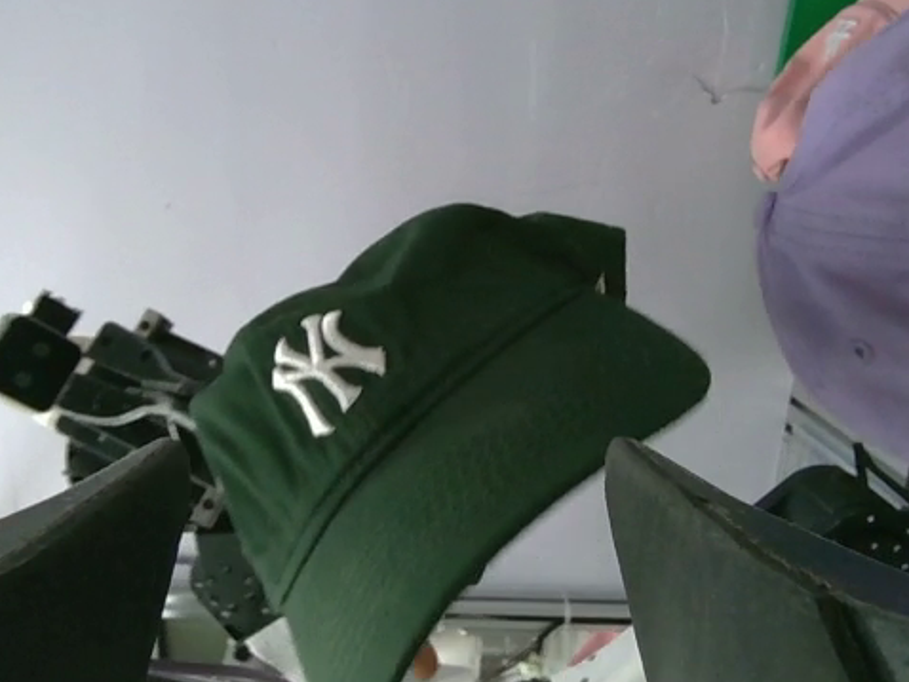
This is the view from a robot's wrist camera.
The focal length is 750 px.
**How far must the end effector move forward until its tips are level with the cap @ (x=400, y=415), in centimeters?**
5 centimeters

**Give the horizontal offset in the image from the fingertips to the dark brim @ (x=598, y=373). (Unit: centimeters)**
right 6 centimeters

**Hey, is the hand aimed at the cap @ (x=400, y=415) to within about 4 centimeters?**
nope

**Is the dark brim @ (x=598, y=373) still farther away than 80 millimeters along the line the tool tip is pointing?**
nope

